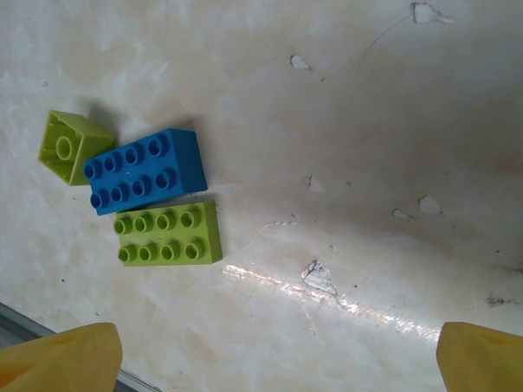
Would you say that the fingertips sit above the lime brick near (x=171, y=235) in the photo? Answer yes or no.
No.
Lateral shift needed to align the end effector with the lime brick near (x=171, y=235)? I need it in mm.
55 mm left.
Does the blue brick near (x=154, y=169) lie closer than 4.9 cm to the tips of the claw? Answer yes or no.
No.
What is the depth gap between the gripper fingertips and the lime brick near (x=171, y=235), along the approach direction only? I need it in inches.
3.4 in.
